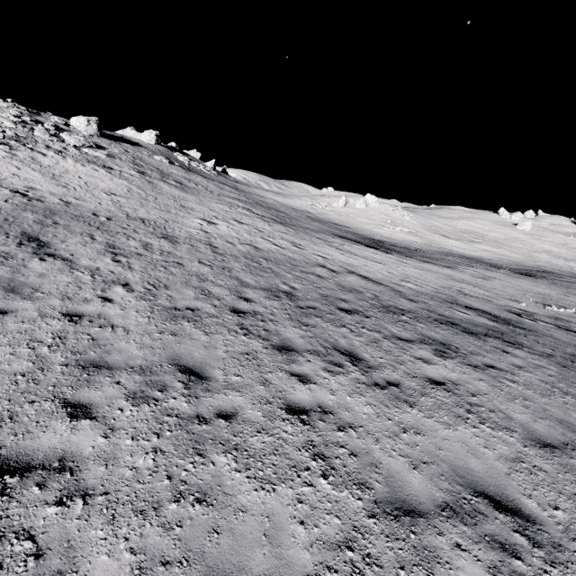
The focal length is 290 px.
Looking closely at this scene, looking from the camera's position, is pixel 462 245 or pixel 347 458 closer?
pixel 347 458

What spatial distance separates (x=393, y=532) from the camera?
3809 mm

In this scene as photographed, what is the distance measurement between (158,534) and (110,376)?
303cm

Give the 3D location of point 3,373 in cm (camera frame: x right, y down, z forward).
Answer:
(-492, 149, 498)

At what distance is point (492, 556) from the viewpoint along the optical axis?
3.77 metres

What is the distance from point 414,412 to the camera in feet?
20.2

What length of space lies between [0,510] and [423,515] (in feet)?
17.3

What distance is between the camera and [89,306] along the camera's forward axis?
24.6ft

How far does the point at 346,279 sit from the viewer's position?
14719 mm

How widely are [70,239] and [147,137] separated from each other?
51533 millimetres

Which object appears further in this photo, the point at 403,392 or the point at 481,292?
the point at 481,292

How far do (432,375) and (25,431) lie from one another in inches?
331

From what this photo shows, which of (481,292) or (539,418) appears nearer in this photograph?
(539,418)

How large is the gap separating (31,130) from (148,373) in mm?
35296

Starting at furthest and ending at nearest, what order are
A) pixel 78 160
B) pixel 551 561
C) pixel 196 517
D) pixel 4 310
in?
pixel 78 160 → pixel 4 310 → pixel 551 561 → pixel 196 517

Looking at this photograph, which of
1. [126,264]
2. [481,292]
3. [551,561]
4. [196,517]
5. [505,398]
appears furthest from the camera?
[481,292]

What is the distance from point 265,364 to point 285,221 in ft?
79.3

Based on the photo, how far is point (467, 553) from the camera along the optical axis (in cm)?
374

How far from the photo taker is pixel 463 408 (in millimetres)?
6641

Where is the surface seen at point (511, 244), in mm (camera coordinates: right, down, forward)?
(46885, -9151, 60375)

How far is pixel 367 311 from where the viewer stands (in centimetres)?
1112

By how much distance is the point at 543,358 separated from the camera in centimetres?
1032

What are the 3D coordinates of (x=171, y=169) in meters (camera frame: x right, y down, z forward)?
(-15.69, -15.94, 38.78)
